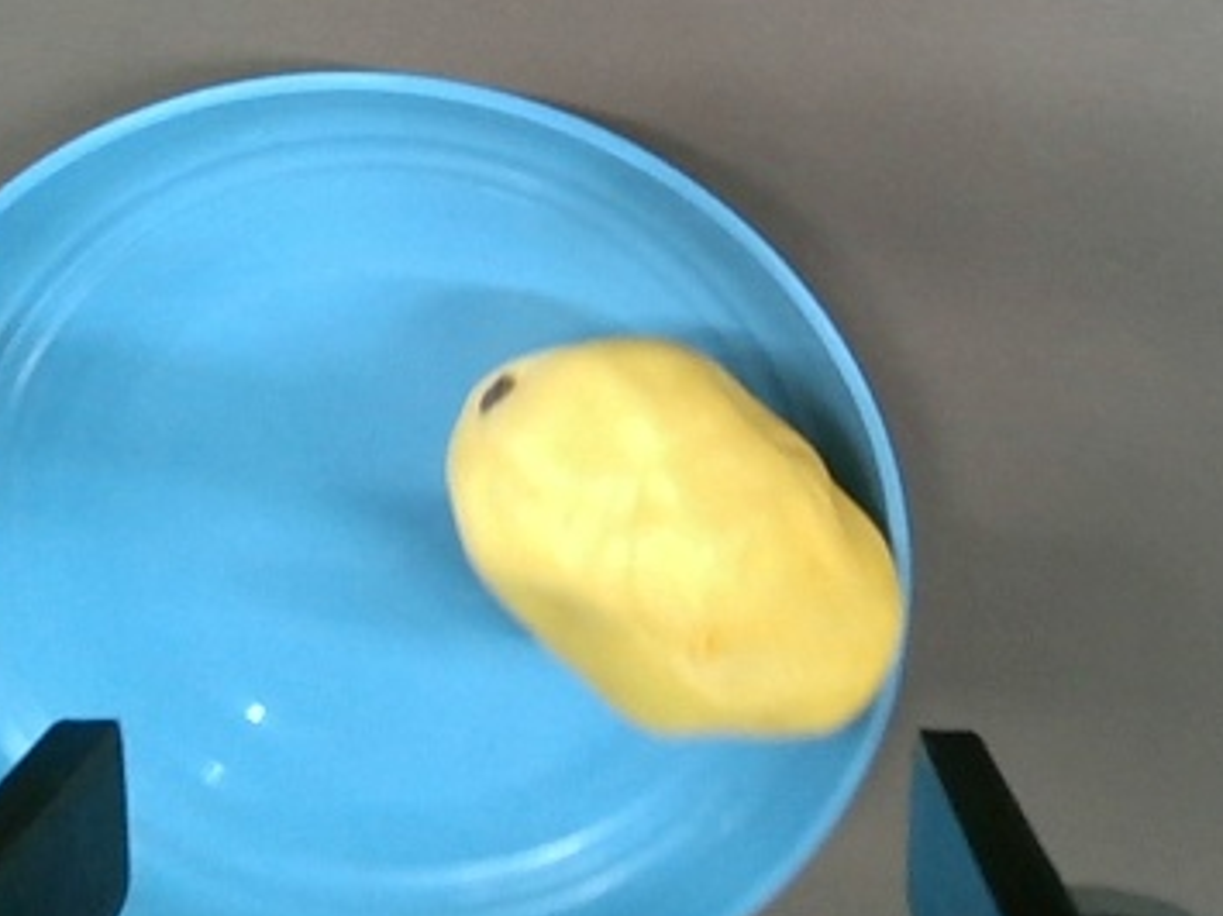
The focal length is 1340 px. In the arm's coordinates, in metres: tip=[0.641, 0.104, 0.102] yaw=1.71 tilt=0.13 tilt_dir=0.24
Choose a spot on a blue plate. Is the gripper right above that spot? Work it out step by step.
Blue plate: at (98, 473)
Where the gripper would land: (543, 571)
Offset right in the picture ≈ -0.087 m
Offset up in the picture ≈ -0.001 m
Picture right, in the arm's axes = (cos(yaw), sin(yaw)) = (cos(1.71), sin(1.71)) = (-0.139, 0.990)
Picture up, in the arm's axes = (-sin(yaw), cos(yaw)) = (-0.990, -0.139)
Move = offset right * picture right + offset up * picture up = -0.087 * (-0.139, 0.990) + (-0.001) * (-0.990, -0.139) = (0.013, -0.086) m
Target = tip + move = (0.641, 0.104) + (0.013, -0.086) = (0.654, 0.018) m
Length of the move = sqrt(0.013^2 + (-0.086)^2) = 0.087 m
Lined up (within 0.02 m)? 0.087 >= 0.02, so no
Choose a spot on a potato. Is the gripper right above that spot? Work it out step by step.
Potato: at (676, 535)
Where the gripper would land: (543, 571)
Offset right in the picture ≈ 0.022 m
Offset up in the picture ≈ 0.006 m
Picture right, in the arm's axes = (cos(yaw), sin(yaw)) = (cos(1.71), sin(1.71)) = (-0.139, 0.990)
Picture up, in the arm's axes = (-sin(yaw), cos(yaw)) = (-0.990, -0.139)
Move = offset right * picture right + offset up * picture up = 0.022 * (-0.139, 0.990) + 0.006 * (-0.990, -0.139) = (-0.009, 0.021) m
Target = tip + move = (0.641, 0.104) + (-0.009, 0.021) = (0.632, 0.125) m
Length of the move = sqrt((-0.009)^2 + 0.021^2) = 0.023 m
Lined up (within 0.02 m)? 0.023 >= 0.02, so no
